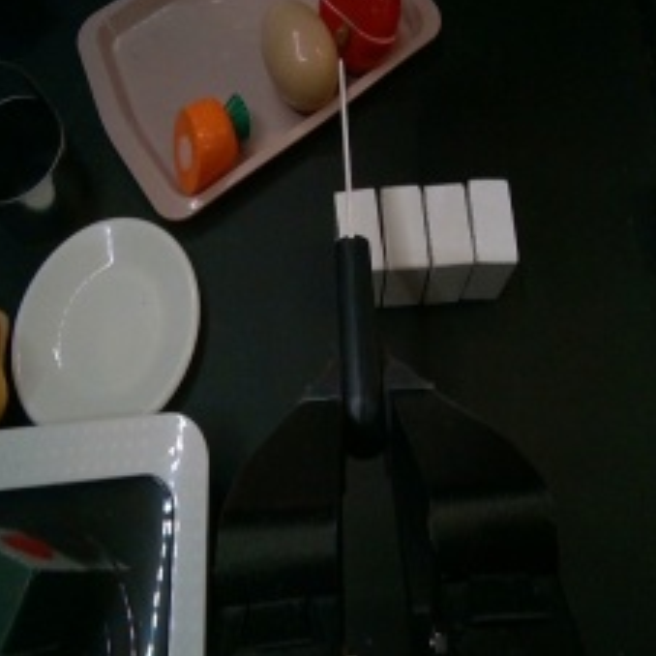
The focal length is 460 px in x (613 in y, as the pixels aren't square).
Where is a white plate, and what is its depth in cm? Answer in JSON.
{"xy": [105, 326], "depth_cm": 26.3}
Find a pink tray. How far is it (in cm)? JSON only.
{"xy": [193, 30], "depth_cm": 33.6}
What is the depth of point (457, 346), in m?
0.27
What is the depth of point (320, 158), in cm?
30.6
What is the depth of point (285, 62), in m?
0.29
